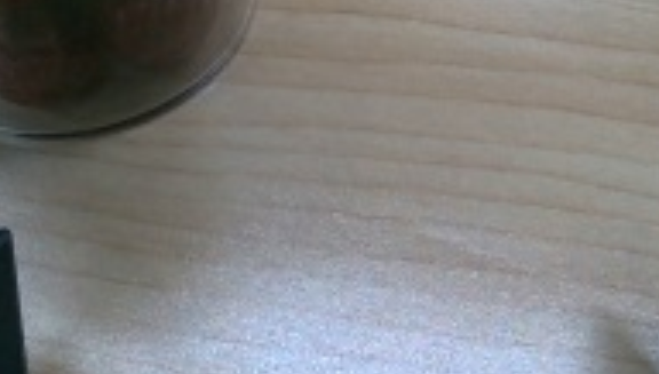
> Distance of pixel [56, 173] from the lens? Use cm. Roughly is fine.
Roughly 11 cm.
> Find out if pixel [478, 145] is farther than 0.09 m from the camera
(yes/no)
yes
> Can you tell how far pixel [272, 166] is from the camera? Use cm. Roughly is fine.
Close to 12 cm.
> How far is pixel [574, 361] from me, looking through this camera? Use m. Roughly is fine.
0.10 m.
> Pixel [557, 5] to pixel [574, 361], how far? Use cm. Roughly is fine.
Approximately 7 cm.
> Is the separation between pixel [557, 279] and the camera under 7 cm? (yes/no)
no
